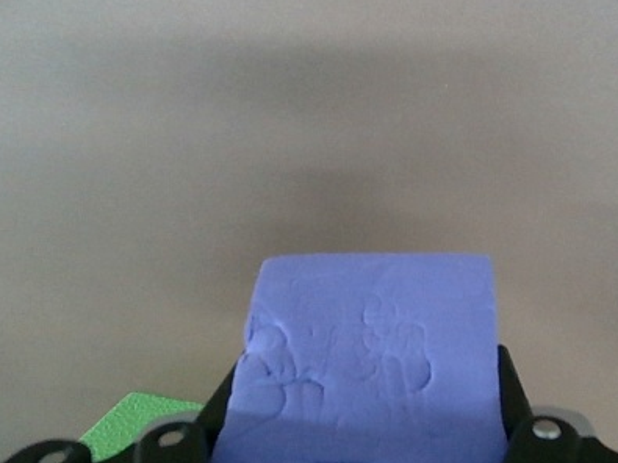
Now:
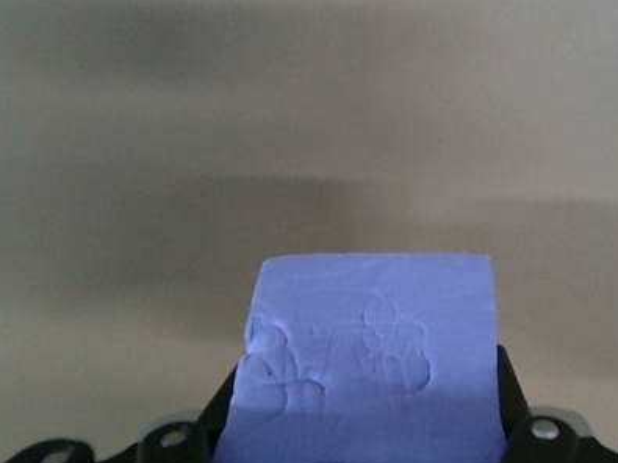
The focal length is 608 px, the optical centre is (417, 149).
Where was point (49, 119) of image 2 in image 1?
out of view
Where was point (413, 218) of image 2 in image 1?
[208, 249]
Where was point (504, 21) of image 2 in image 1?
[256, 104]
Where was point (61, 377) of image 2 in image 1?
out of view
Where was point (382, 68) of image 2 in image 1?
[178, 137]
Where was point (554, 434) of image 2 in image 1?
on the gripper
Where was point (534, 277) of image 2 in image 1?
hidden
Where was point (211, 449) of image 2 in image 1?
on the gripper
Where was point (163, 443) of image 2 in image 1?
on the gripper
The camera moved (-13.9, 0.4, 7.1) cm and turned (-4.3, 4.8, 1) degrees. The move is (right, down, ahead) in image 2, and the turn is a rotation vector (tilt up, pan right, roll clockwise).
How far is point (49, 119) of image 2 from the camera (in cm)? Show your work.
Same point in image 1: out of view, so can't triangulate
Estimated depth: about 25.4 cm
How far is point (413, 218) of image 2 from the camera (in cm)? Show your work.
Same point in image 1: (208, 249)
Lens distortion: small
Corrected for the turn = (208, 249) rotated by (4.3, -4.8, -1) degrees = (153, 209)
Disparity in x = 153 - 413 = -260 px
Pixels from centre = 153 - 417 = -264 px
Depth = (focal length * move right - pixels from centre * move ahead) / disparity = (608 * (-13.9) - (-264) * 7.1) / (-260) = (-8451.2 - (-1874.4)) / (-260) = -6576.8 / (-260) = 25.3 cm
